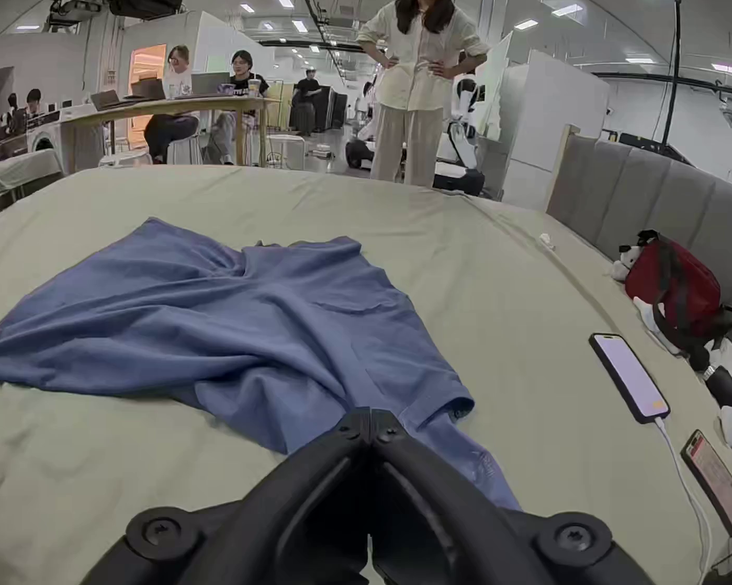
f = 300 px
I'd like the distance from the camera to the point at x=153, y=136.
The point at x=153, y=136 is at a depth of 1862 mm.

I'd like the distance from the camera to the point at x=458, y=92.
The point at x=458, y=92 is at a depth of 2263 mm.

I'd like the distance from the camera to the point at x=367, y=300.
The point at x=367, y=300 is at a depth of 354 mm.

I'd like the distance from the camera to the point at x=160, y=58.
The point at x=160, y=58 is at a depth of 4023 mm.

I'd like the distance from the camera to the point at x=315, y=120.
The point at x=315, y=120 is at a depth of 6431 mm.

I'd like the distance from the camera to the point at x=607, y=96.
The point at x=607, y=96 is at a depth of 1920 mm.

